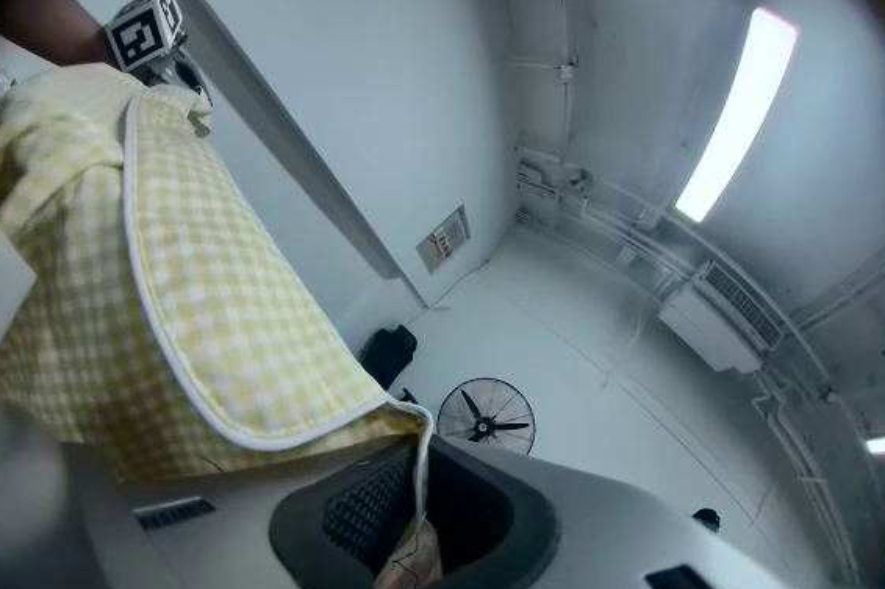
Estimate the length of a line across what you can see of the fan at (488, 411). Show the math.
True size ~ 75.8 cm
Endpoints: (444, 401), (534, 422)
Size in the image = sqrt((534 - 444)**2 + (422 - 401)**2) = 92 px
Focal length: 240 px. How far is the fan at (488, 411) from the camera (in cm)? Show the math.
Distance = focal length * true size / size in the image = 240 * 75.8 / 92 = 197.7 cm
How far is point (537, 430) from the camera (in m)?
1.921
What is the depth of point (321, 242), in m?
1.408
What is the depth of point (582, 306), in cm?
216.6
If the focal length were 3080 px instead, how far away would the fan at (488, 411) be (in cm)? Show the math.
Distance = focal length * true size / size in the image = 3080 * 75.8 / 92 = 2537.7 cm
